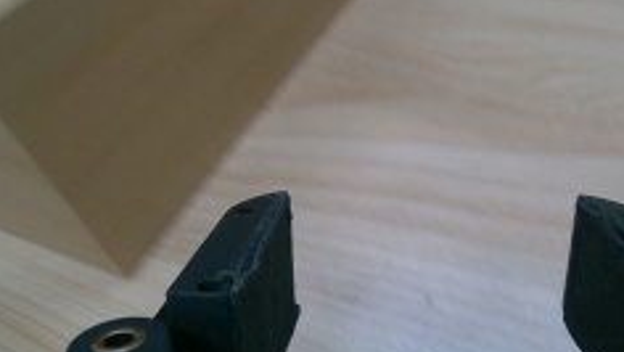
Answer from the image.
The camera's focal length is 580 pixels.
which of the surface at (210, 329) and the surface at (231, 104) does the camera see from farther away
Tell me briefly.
The surface at (231, 104), by depth.
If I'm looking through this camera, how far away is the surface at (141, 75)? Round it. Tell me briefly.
Depth: 15 centimeters.
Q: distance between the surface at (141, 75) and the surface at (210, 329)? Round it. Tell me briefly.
About 9 centimeters.
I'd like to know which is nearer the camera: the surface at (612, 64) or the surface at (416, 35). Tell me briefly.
It looks like the surface at (612, 64) is nearer.
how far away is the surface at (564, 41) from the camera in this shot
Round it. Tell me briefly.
I'd say 20 centimeters.
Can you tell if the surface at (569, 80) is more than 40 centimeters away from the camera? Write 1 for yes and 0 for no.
0
